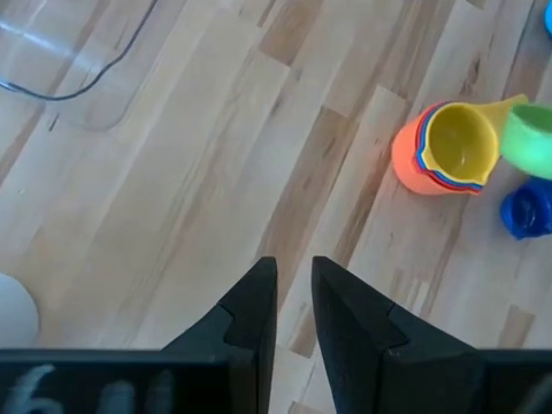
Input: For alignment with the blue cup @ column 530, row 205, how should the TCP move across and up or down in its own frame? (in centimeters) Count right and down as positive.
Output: [27.4, 7.4]
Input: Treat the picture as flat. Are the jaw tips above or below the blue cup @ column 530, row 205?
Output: below
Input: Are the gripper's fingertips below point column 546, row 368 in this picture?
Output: no
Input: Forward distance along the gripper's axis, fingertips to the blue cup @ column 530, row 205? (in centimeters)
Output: 27.7
